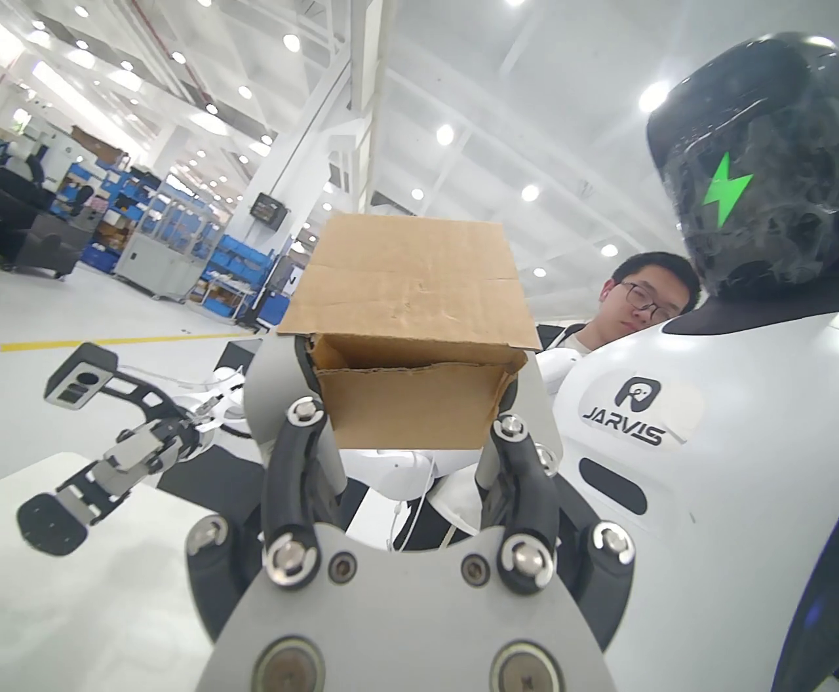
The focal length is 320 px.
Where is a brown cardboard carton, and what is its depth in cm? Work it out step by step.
Location: (415, 313)
Opposite edges: (277, 330), (536, 333)
Size in the image = √((536 − 277)² + (333 − 330)²) = 259 px
Real size ≈ 8.4 cm
Distance from the camera = focal length × real size ÷ size in the image = 320 × 8.4 ÷ 259 = 10.4 cm
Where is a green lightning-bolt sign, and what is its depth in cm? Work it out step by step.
Location: (723, 191)
Opposite edges: (711, 182), (738, 199)
Size in the image = √((738 − 711)² + (199 − 182)²) = 32 px
Real size ≈ 2.7 cm
Distance from the camera = focal length × real size ÷ size in the image = 320 × 2.7 ÷ 32 = 27.0 cm
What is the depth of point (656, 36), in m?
2.76
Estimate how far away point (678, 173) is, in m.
0.29
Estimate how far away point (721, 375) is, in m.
0.20
